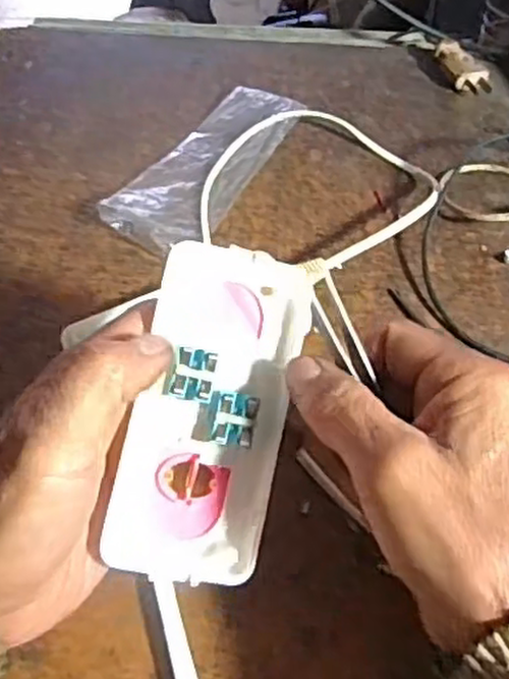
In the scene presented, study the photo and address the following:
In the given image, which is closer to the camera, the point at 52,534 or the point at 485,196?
the point at 52,534

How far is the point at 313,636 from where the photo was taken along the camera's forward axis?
0.31m

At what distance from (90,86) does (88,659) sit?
1.358 ft

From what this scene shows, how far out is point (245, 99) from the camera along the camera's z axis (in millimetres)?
538

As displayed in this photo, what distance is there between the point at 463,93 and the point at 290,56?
14.4 cm

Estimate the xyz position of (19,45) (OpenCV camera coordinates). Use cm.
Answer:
(-19.6, -24.7, 59.7)

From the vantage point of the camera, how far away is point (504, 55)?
596 millimetres

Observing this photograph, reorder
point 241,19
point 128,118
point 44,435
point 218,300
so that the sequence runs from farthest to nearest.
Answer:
point 241,19 > point 128,118 > point 218,300 > point 44,435

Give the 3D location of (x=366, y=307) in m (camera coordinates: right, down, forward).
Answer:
(0.065, -0.020, 0.425)

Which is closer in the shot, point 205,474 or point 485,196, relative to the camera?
point 205,474

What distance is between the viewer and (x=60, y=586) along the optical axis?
0.925 feet

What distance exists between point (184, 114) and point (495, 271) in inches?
10.07

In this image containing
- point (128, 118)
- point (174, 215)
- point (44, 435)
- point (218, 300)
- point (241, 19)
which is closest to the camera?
point (44, 435)

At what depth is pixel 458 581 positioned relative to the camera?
0.782ft

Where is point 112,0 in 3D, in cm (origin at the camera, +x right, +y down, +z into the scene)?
(-48.7, -116.8, 242.5)

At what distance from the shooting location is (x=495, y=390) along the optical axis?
0.26 metres

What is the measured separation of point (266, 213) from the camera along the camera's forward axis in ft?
1.56

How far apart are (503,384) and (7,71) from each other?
47.1 centimetres

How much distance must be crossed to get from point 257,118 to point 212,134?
37mm

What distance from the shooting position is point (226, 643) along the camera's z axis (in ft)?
1.03

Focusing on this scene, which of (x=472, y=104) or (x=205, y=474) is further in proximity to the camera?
(x=472, y=104)

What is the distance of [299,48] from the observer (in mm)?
600

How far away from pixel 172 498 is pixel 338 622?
85 millimetres
